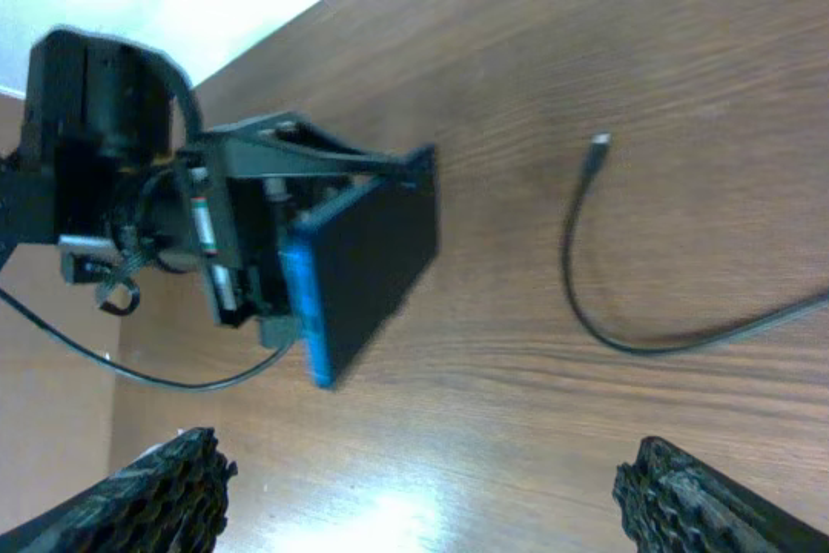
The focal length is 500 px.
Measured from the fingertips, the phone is 140 mm away.
